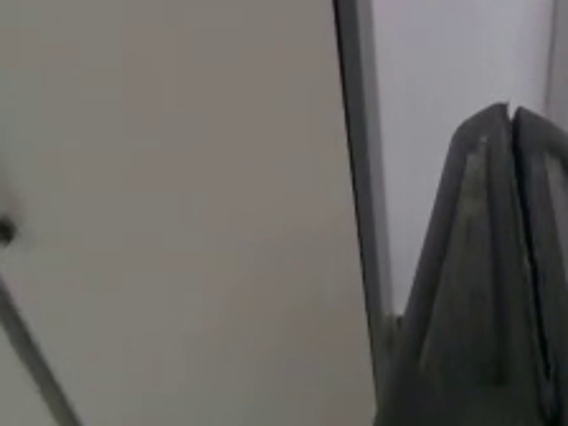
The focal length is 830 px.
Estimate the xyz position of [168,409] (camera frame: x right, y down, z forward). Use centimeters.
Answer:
(-8.3, 14.8, 66.0)

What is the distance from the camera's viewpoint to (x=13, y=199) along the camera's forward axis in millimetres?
512

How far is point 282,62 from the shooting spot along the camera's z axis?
0.433m

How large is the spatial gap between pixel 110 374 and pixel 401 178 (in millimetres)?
351

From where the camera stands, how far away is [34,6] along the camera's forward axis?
1.381ft

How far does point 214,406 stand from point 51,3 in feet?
1.143

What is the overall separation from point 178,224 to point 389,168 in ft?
1.168

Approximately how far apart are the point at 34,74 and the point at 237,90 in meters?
0.101

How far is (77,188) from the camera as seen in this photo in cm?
50.3

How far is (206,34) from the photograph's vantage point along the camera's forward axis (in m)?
0.424

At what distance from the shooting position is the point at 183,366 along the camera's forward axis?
62.1 cm

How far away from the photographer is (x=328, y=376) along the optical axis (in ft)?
2.052

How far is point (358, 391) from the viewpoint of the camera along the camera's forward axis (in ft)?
2.095

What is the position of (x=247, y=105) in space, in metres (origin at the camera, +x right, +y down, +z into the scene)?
(-0.018, -0.058, 0.453)

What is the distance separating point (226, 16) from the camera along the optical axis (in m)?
0.416

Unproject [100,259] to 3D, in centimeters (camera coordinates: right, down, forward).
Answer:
(-11.0, 2.8, 54.4)

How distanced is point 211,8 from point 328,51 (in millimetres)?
61
